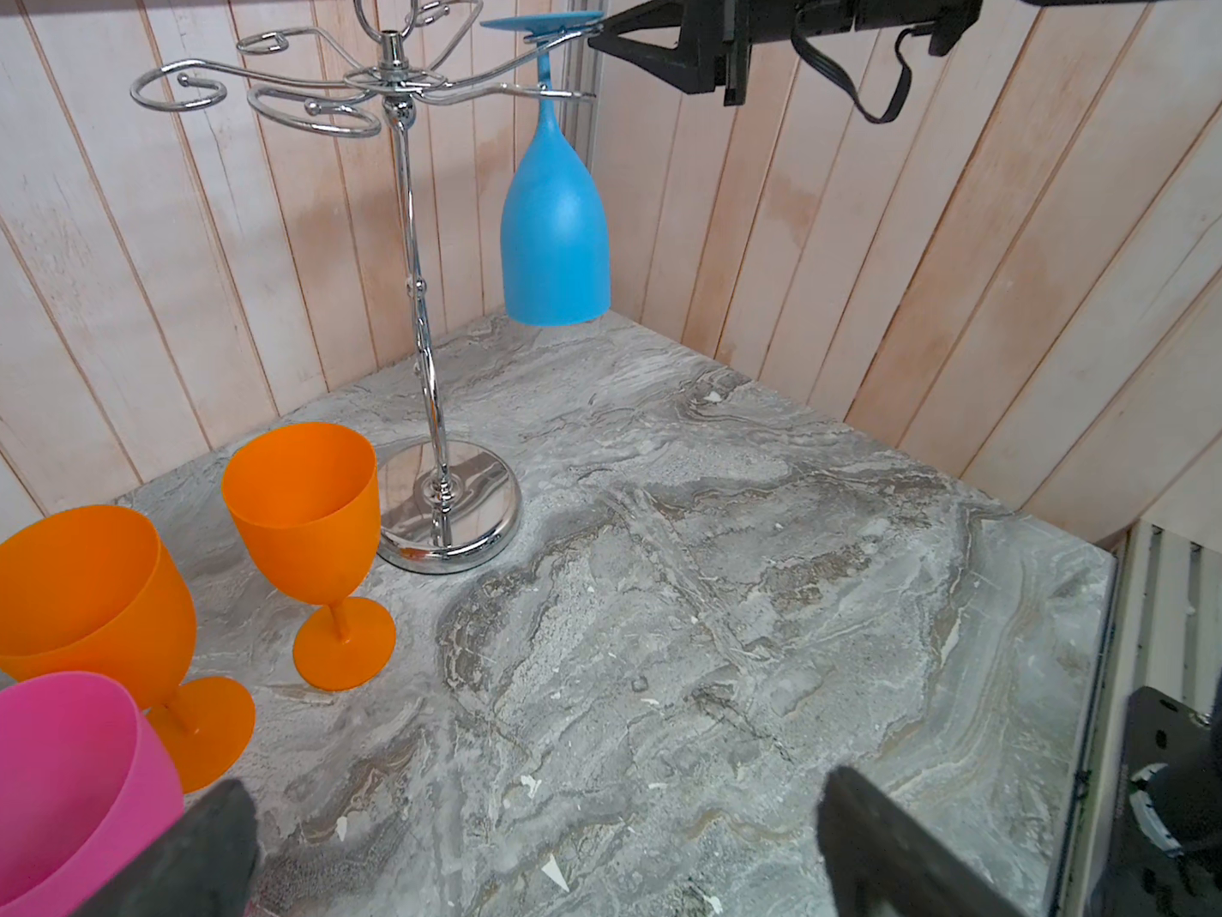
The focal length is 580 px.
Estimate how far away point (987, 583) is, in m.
0.512
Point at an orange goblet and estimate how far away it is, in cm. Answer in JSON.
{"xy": [75, 597], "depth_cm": 31.4}
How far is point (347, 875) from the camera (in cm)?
33.8
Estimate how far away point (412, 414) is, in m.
0.638
